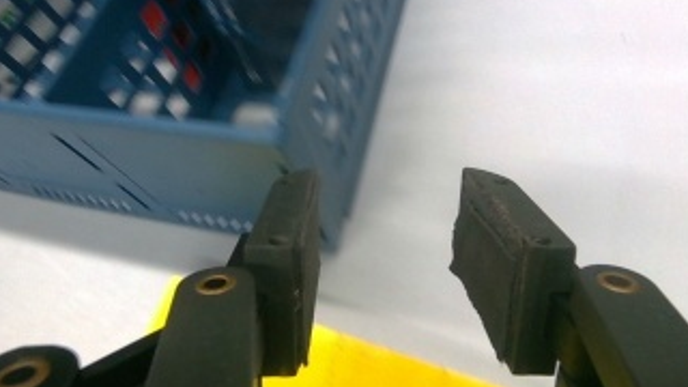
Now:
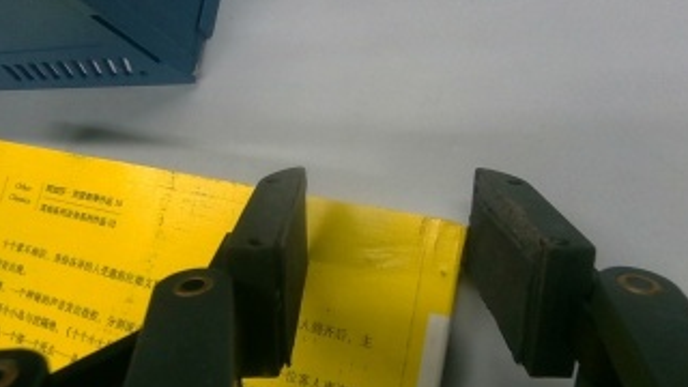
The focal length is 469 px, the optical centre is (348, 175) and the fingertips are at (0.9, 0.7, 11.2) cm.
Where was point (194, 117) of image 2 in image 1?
[340, 283]
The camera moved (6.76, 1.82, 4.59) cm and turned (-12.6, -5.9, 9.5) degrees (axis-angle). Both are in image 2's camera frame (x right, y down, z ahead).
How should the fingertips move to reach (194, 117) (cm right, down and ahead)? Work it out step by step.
In image 1: (340, 283)
Lens distortion: small
With the camera's turn undone = (340, 283) rotated by (12.6, 5.9, -9.5) degrees = (397, 175)
Shift in x = 397 - 194 = 203 px
Pixels from centre = 397 - 348 = 49 px
Depth = (focal length × move right - pixels from centre × move ahead) / shift = (469 × 6.76 - 49 × 4.59) / 203 = (3170.44 - 224.91) / 203 = 2945.53 / 203 = 14.5 cm
Right of the camera = (x - centre x) × depth / focal length = (194 - 348) × 14.5 / 469 = -4.8 cm
Down from the camera = (y - centre y) × depth / focal length = (117 - 175) × 14.5 / 469 = -1.8 cm
From the fingertips = (right, down, depth) - fingertips = (-4.8, -1.8, 14.5) - (0.9, 0.7, 11.2) = (-5.7, -2.5, 3.3) cm
Is that point where the fingertips would close? no
